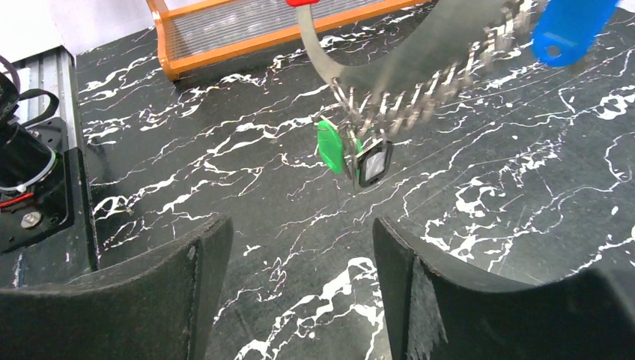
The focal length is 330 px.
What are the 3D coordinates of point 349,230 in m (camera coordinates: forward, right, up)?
(0.287, 0.028, -0.042)

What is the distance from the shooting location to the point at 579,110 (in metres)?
0.34

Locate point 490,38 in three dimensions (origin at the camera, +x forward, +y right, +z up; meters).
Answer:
(0.117, 0.063, 0.052)

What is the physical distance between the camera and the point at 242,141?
371mm

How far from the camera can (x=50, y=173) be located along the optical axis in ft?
1.19

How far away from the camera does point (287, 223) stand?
0.982 ft

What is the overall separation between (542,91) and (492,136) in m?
0.10

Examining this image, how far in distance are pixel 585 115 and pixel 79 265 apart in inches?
20.58

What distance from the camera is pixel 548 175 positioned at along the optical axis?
294 mm

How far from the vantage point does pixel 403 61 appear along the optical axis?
145 mm

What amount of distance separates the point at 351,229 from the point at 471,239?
10.0 centimetres

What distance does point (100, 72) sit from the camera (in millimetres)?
504

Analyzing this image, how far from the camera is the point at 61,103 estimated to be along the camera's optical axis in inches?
18.48

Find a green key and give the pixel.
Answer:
(329, 147)

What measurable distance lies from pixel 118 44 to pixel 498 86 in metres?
0.59

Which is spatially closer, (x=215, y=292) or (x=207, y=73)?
(x=215, y=292)

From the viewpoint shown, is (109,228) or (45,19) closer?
(109,228)

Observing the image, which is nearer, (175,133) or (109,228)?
(109,228)
